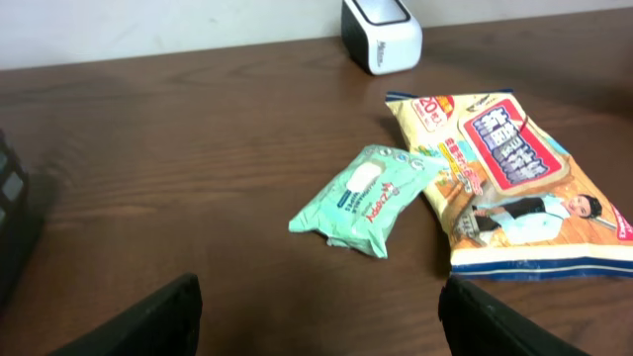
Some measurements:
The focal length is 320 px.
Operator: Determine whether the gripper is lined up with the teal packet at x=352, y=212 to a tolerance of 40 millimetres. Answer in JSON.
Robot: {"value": false}
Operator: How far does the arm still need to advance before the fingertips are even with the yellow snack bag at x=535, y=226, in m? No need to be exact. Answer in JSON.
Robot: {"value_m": 0.10}
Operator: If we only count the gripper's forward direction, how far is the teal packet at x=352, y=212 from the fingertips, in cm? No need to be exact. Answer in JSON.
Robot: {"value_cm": 14}
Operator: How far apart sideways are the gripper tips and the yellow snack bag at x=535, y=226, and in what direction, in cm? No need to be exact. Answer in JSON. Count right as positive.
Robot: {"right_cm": 14}
